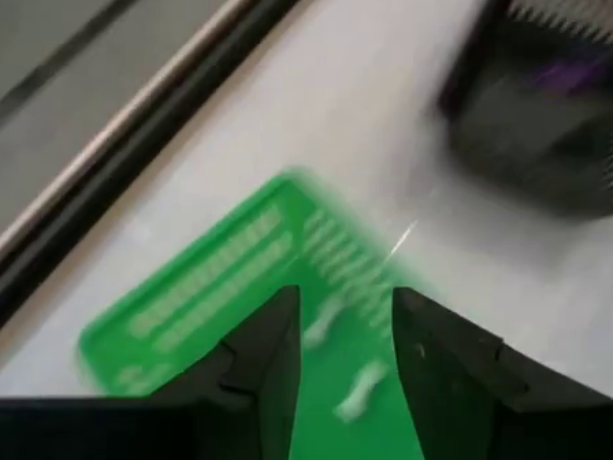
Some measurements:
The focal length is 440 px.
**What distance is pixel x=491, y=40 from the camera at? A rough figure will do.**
roughly 28 cm

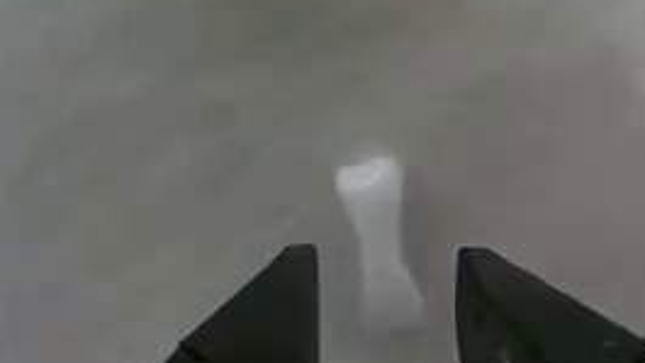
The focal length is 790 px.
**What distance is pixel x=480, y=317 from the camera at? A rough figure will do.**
roughly 9 cm

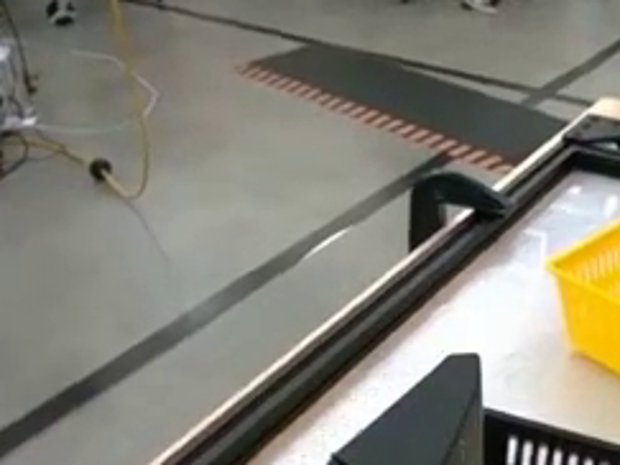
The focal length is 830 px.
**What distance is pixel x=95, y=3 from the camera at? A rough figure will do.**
roughly 446 cm

